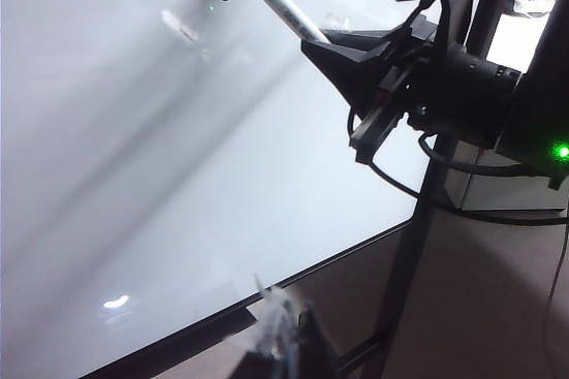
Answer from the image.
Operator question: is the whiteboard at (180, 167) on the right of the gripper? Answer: no
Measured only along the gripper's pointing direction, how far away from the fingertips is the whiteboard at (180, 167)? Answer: 0.31m
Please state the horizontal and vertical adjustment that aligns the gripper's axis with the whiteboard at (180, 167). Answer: 0.14m left, 0.16m down
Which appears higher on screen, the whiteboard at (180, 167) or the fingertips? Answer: the whiteboard at (180, 167)
